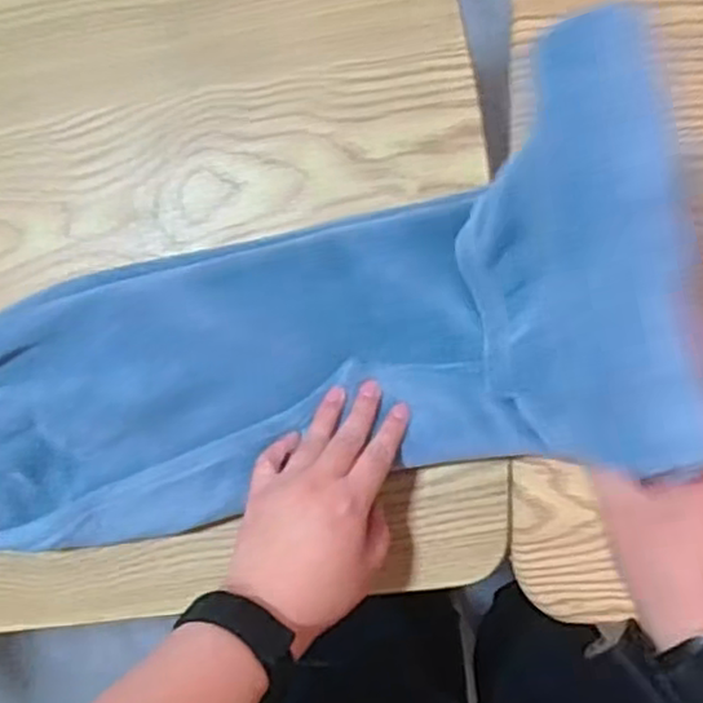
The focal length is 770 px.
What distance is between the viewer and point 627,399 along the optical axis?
0.369m

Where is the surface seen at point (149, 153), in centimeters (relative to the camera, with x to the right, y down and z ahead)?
(-14.4, -14.1, 53.7)

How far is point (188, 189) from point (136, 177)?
39 mm

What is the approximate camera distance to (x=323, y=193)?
522mm

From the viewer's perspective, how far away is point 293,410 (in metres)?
0.501

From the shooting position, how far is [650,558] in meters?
0.367

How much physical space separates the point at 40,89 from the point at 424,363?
0.344 metres

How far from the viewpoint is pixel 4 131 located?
1.805 feet

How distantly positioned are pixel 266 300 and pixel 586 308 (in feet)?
0.660

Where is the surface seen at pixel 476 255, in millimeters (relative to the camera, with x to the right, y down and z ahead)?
(72, -56, 450)

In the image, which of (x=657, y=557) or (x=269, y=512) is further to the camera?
(x=269, y=512)

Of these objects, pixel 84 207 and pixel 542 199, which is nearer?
pixel 542 199

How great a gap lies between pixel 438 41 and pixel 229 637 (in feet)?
1.301

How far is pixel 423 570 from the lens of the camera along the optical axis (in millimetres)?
516

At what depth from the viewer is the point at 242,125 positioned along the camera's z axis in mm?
532

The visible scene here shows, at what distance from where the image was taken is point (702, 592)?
0.357 m

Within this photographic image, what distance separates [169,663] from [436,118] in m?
0.369

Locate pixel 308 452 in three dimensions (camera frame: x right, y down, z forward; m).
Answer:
(-0.027, 0.062, 0.477)

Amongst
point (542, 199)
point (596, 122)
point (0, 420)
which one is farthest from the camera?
point (0, 420)

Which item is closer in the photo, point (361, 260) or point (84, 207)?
point (361, 260)

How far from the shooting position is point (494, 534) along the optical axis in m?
0.515

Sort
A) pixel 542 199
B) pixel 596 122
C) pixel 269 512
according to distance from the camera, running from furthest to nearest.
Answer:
pixel 269 512
pixel 542 199
pixel 596 122

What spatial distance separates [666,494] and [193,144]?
374 millimetres
